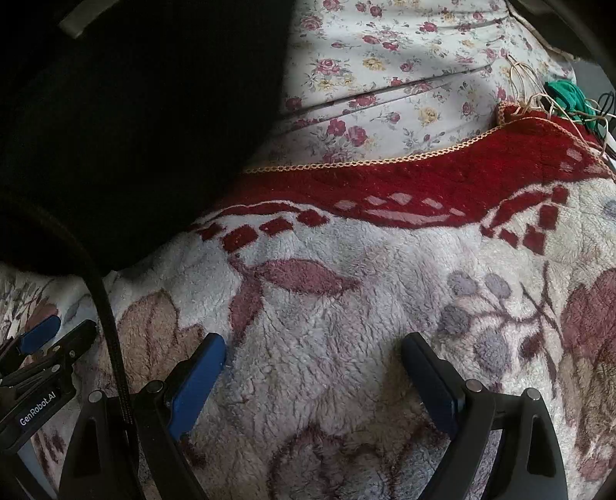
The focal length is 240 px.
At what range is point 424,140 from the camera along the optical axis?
31.1 cm

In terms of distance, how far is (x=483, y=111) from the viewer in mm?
262
